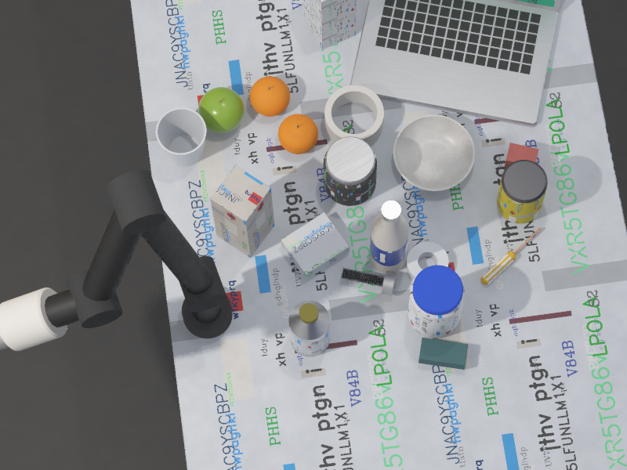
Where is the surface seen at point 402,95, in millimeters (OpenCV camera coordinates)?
(148, -232, 3531)

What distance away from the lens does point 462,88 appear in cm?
353.4

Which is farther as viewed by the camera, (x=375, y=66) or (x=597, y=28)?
(x=597, y=28)

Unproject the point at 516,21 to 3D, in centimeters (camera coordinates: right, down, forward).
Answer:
(34.2, -36.0, 357.0)

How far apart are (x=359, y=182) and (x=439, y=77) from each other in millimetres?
274

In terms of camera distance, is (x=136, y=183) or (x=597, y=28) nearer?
(x=136, y=183)

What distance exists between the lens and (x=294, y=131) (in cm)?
346.1

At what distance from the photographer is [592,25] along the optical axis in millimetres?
4358

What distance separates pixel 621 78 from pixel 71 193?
3.744 feet

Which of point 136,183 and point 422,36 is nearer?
point 136,183

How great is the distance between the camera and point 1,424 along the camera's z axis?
161.68 inches

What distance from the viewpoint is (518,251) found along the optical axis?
3454 mm

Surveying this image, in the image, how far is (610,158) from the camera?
3504 millimetres

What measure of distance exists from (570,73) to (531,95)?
0.082 metres

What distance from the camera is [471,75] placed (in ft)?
11.618

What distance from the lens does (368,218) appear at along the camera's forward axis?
3.476 metres

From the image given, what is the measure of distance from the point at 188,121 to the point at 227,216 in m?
0.233

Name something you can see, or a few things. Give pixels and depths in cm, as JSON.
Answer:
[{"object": "block", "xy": [443, 353], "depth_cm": 337.3}]
